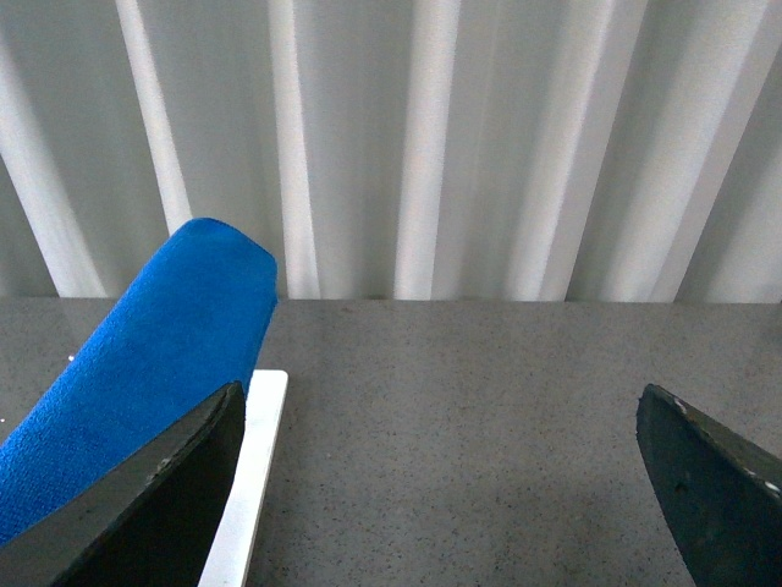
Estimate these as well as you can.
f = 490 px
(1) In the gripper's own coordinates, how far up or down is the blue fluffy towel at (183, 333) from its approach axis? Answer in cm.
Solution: The gripper should go 11.1 cm down.
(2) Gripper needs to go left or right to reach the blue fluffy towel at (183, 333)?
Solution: Left, that's it.
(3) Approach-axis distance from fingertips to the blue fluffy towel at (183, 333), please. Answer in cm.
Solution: I'd say 19.3 cm.
